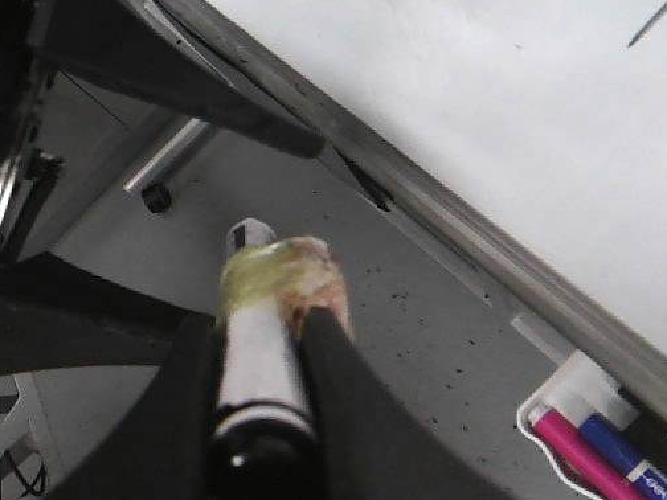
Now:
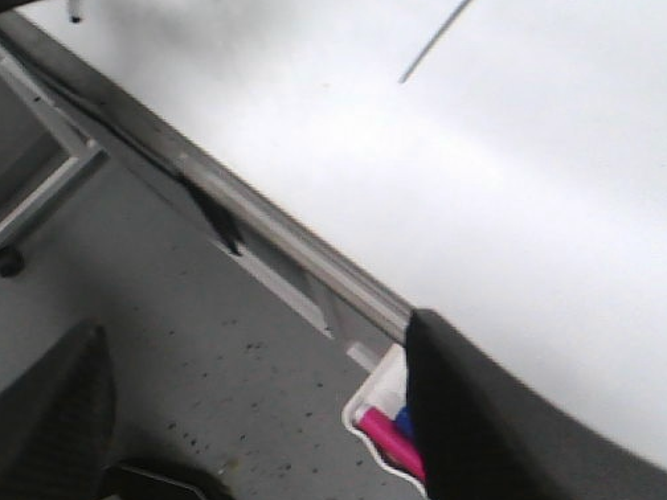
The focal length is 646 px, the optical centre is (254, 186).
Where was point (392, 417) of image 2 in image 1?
[576, 424]
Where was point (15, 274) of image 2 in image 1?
[163, 211]
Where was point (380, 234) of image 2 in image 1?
[592, 238]
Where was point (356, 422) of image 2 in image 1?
[532, 425]
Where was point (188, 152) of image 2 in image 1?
[340, 120]
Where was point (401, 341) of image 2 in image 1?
[613, 372]
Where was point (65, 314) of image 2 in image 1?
[210, 251]
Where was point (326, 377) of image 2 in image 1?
[478, 333]
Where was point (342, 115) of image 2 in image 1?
[546, 83]
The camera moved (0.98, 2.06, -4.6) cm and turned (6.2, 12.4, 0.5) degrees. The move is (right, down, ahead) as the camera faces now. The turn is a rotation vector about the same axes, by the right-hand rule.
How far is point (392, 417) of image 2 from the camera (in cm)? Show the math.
Match in image 1: (576, 424)
Lens distortion: small
With the camera's turn undone = (576, 424) rotated by (-6.2, -12.4, -0.5) degrees = (428, 482)
Shift in y = 482 - 417 = 65 px
Pixels from centre = 482 - 186 = 296 px
Depth = (focal length · move down - pixels from centre · move ahead) / shift = (646 · 2.06 - 296 · (-4.6)) / 65 = (1330.76 - (-1361.6)) / 65 = 2692.36 / 65 = 41.4 cm
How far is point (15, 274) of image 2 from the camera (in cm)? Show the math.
Match in image 1: (163, 211)
Lens distortion: small
With the camera's turn undone = (163, 211) rotated by (-6.2, -12.4, -0.5) degrees = (12, 287)
Shift in y = 287 - 274 = 13 px
Pixels from centre = 287 - 186 = 101 px
Depth = (focal length · move down - pixels from centre · move ahead) / shift = (646 · 2.06 - 101 · (-4.6)) / 13 = (1330.76 - (-464.6)) / 13 = 1795.36 / 13 = 138.1 cm
